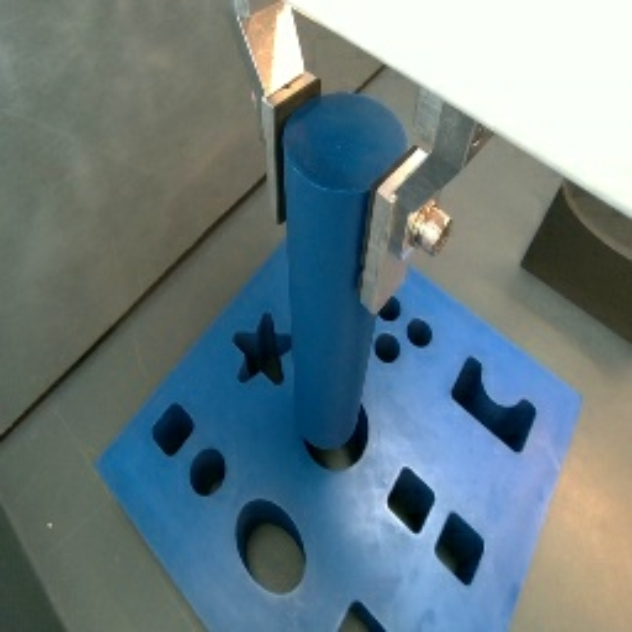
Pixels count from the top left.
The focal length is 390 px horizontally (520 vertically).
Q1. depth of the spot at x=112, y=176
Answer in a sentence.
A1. Its depth is about 12.9in.

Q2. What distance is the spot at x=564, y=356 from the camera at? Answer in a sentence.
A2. The spot at x=564, y=356 sits about 13.0in away.

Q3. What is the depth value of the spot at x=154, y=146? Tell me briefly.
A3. Approximately 13.7in.

